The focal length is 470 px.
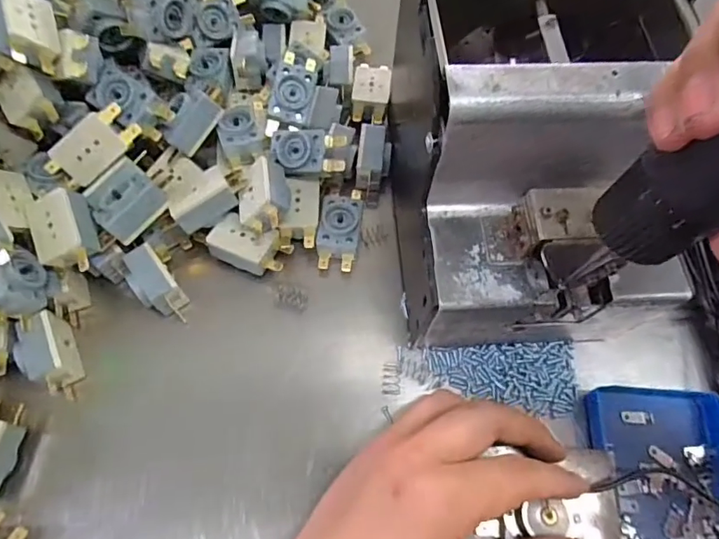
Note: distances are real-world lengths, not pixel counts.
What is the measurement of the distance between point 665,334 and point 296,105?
0.905ft

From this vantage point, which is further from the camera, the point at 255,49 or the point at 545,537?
the point at 255,49

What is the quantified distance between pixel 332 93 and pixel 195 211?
130 millimetres

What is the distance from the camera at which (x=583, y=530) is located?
22.9 centimetres

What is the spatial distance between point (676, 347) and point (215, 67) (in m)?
0.347

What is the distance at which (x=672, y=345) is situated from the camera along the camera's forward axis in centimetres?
29.5

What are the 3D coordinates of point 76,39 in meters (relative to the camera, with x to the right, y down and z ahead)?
(-0.160, -0.130, 0.268)

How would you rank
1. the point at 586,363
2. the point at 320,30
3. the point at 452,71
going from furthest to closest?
the point at 320,30 > the point at 586,363 > the point at 452,71

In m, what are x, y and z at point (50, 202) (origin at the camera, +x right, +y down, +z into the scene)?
(-0.171, -0.037, 0.263)

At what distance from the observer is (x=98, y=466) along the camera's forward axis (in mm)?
256

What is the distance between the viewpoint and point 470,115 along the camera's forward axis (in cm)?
18.3

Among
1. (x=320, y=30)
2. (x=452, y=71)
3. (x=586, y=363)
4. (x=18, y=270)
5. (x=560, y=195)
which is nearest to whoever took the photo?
(x=452, y=71)

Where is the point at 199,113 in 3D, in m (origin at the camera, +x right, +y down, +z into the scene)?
(-0.100, -0.098, 0.296)

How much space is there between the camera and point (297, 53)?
13.09 inches

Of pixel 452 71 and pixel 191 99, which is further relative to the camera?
pixel 191 99

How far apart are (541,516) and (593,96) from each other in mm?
180

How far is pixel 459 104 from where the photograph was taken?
0.593 feet

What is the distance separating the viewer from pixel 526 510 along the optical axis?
0.215m

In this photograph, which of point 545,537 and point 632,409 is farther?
point 632,409

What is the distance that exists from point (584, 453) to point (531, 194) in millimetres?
137

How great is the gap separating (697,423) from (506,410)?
5.26 inches

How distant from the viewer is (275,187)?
0.922ft

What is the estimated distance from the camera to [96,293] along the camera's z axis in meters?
0.301
